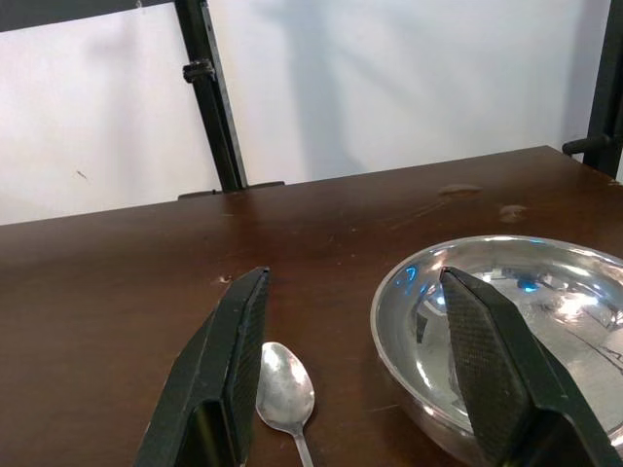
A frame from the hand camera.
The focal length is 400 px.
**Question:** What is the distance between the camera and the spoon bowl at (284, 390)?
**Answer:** 0.262 m

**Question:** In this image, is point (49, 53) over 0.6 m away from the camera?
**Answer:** yes

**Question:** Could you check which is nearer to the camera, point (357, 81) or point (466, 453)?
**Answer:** point (466, 453)

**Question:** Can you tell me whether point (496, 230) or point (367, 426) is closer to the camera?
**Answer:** point (367, 426)

